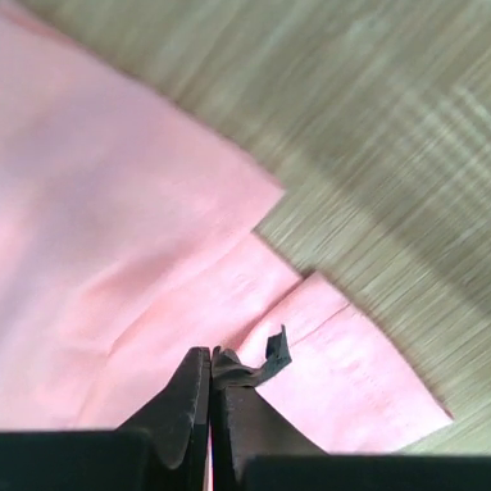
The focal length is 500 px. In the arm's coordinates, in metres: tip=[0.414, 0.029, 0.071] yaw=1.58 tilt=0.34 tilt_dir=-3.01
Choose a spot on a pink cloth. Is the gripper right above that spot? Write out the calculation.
Pink cloth: at (69, 242)
Spot straight below the gripper: (221, 269)
Error right in the picture ≈ -0.059 m
Error up in the picture ≈ 0.011 m
Picture right, in the arm's axes = (cos(yaw), sin(yaw)) = (cos(1.58), sin(1.58)) = (-0.009, 1.000)
Picture up, in the arm's axes = (-sin(yaw), cos(yaw)) = (-1.000, -0.009)
Move = error right × picture right + error up × picture up = -0.059 × (-0.009, 1.000) + 0.011 × (-1.000, -0.009) = (-0.010, -0.059) m
New position = tip + move = (0.414, 0.029) + (-0.010, -0.059) = (0.404, -0.030) m
Distance to move = √((-0.010)² + (-0.059)²) = 0.060 m
Lined up (within 0.02 m)? 0.060 ≥ 0.02, so no
